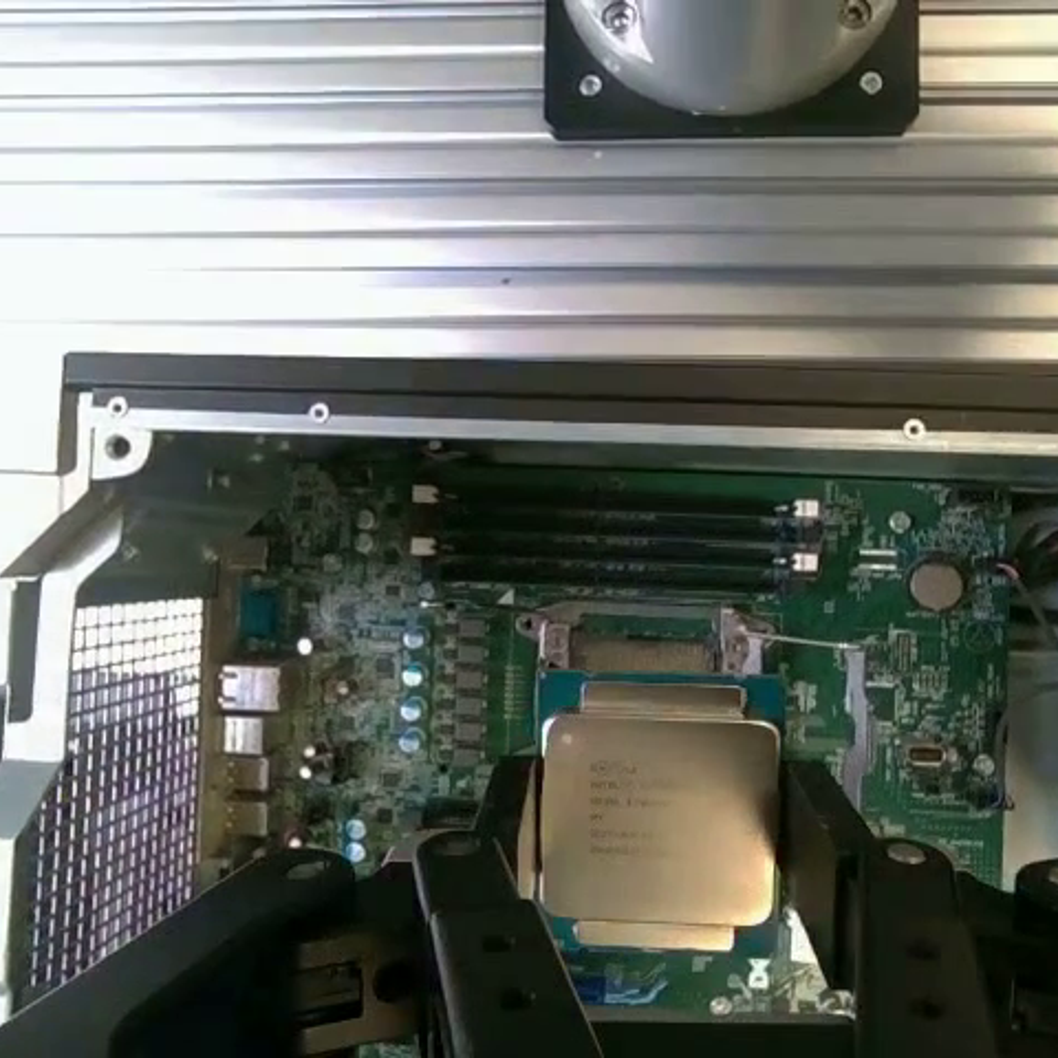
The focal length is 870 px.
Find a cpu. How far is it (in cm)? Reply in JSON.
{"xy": [660, 821], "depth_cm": 13.8}
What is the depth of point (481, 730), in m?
0.347
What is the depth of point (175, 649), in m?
0.301
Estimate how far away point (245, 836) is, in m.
0.344
